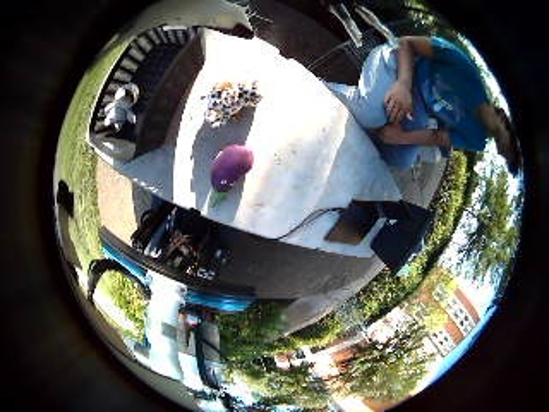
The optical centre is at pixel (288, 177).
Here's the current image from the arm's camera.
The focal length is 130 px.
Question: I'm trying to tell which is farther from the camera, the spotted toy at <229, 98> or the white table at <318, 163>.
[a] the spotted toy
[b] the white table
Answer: [b] the white table

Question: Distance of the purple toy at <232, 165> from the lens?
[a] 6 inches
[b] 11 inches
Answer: [b] 11 inches

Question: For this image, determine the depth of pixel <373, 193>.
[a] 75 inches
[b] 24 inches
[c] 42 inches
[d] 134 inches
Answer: [b] 24 inches

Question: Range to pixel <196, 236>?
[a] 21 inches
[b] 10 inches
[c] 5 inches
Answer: [a] 21 inches

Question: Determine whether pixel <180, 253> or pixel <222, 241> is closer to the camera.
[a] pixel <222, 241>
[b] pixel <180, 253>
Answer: [b] pixel <180, 253>

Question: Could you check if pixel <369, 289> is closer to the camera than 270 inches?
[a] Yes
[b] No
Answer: [a] Yes

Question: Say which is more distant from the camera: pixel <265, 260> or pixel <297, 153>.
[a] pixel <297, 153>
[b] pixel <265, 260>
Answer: [b] pixel <265, 260>

